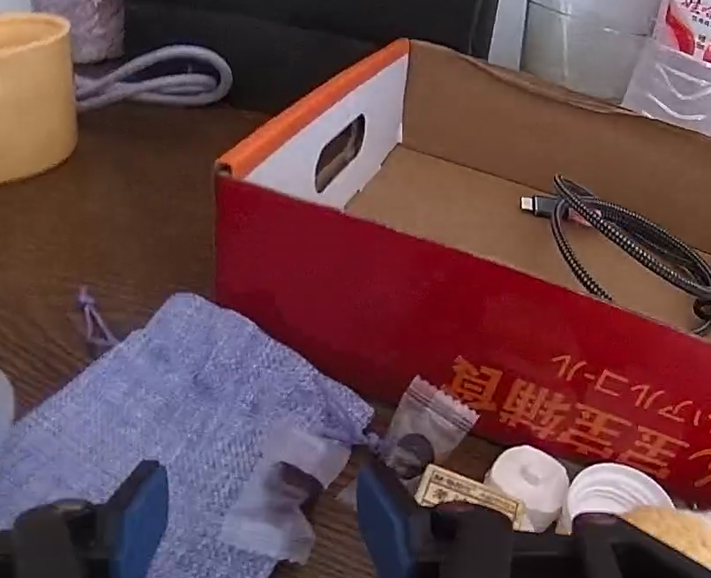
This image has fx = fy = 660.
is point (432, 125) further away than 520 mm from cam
No
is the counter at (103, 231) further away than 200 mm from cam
Yes
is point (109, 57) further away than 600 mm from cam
No
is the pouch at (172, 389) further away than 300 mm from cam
No
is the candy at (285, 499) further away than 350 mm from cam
No
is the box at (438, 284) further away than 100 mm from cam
Yes
